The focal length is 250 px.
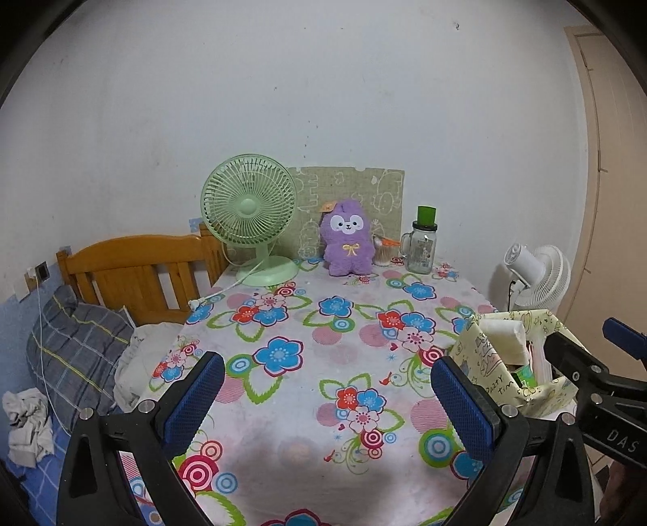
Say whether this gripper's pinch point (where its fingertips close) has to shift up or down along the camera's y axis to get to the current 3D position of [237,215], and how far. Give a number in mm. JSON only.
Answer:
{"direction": "up", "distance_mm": 180}

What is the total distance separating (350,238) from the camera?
0.657m

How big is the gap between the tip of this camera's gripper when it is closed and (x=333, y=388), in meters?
0.239

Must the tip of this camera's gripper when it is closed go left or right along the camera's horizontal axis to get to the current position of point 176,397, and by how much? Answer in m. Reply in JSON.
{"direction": "left", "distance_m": 0.055}

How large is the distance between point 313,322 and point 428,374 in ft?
0.786

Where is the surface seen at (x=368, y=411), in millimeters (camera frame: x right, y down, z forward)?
(56, 172, 299)

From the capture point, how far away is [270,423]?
28.1 cm

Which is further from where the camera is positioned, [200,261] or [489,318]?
[200,261]

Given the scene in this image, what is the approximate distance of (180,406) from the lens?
69 mm

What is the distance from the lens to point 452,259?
0.829 meters

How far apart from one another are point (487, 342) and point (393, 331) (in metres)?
0.208

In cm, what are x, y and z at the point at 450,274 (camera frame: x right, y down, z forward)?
(37.1, -2.5, 67.9)

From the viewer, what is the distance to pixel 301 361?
389 millimetres

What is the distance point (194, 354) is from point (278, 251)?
46.9cm

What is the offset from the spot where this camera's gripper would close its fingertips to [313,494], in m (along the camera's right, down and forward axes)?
(-0.014, 0.191, 0.064)

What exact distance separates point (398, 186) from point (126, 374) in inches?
36.32

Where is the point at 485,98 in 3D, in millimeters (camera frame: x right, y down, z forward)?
(565, -655, 561)

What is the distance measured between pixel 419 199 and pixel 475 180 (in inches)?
9.36

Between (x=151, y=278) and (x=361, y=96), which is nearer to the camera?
(x=361, y=96)

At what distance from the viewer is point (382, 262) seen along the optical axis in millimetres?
738

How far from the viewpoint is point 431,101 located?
1.920 ft

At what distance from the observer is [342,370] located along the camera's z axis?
371 millimetres

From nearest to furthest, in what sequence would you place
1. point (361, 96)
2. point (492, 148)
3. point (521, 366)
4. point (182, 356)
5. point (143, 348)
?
1. point (521, 366)
2. point (182, 356)
3. point (143, 348)
4. point (361, 96)
5. point (492, 148)

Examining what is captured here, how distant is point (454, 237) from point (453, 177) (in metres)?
0.217

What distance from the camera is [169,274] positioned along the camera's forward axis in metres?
0.761

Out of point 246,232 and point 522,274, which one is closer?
point 246,232

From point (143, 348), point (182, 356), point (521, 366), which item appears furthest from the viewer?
point (143, 348)
